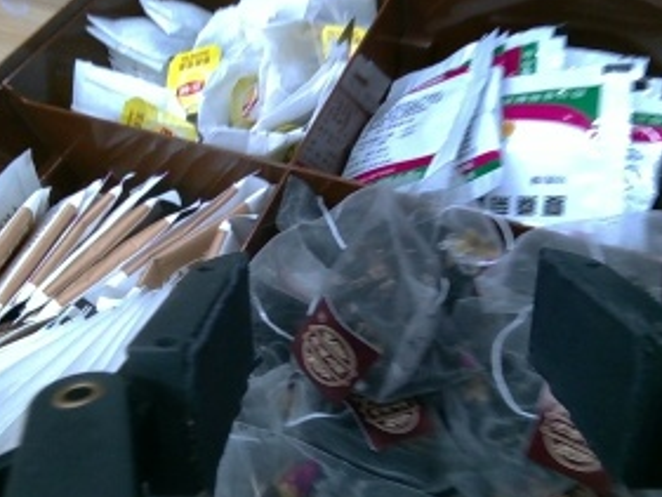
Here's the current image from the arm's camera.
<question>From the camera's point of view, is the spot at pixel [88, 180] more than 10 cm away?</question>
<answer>Yes.</answer>
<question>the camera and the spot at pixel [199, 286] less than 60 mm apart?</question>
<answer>No.</answer>
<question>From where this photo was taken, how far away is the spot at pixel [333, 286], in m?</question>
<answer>0.130 m.</answer>
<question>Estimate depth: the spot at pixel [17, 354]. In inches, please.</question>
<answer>5.7 in.</answer>
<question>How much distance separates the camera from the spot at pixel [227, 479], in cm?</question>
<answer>12.3 cm.</answer>
